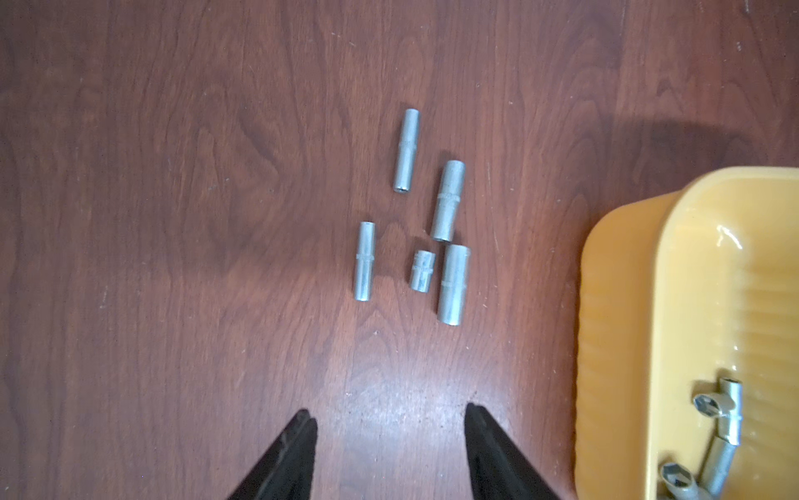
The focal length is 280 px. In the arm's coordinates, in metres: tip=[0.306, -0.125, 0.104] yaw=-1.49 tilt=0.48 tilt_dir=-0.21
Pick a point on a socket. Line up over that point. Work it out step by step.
Socket: at (674, 478)
Going straight down, the gripper lands at: (375, 330)
Error right in the image ≈ 0.225 m
Error up in the image ≈ -0.112 m
Image right, in the arm's axes = (cos(yaw), sin(yaw)) = (cos(-1.49), sin(-1.49)) = (0.081, -0.997)
Image up, in the arm's axes = (-sin(yaw), cos(yaw)) = (0.997, 0.081)
Move = error right × image right + error up × image up = 0.225 × (0.081, -0.997) + (-0.112) × (0.997, 0.081) = (-0.093, -0.233) m
Goal = tip + move = (0.306, -0.125) + (-0.093, -0.233) = (0.213, -0.358) m
Length of the move = √((-0.093)² + (-0.233)²) = 0.251 m
Already lined up (within 0.02 m)? 0.251 ≥ 0.02, so no
